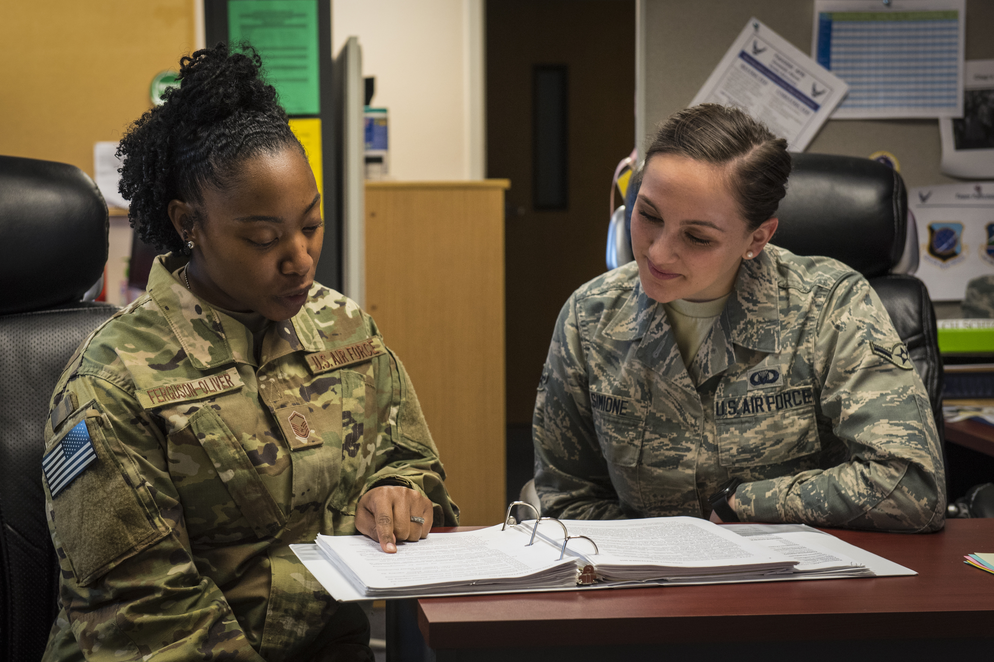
I need the width of the woman in digital camo uniform near x=731, y=363.
48 centimeters
I want the one farther from the camera, the woman in digital camo uniform near x=731, y=363 or the open three-ring binder.
the woman in digital camo uniform
Looking at this picture, how long is the open three-ring binder?
61 centimeters
